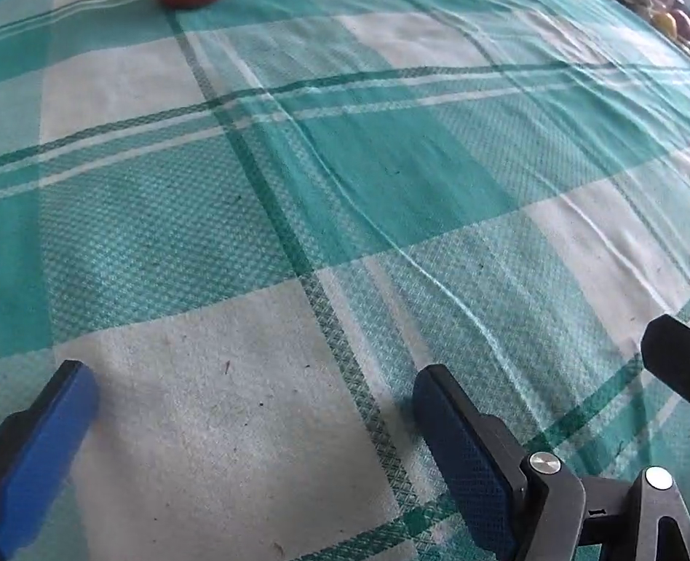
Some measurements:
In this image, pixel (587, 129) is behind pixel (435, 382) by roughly 4.8 inches.
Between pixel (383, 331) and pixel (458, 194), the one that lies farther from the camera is pixel (458, 194).
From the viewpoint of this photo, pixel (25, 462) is 2.5 inches away.
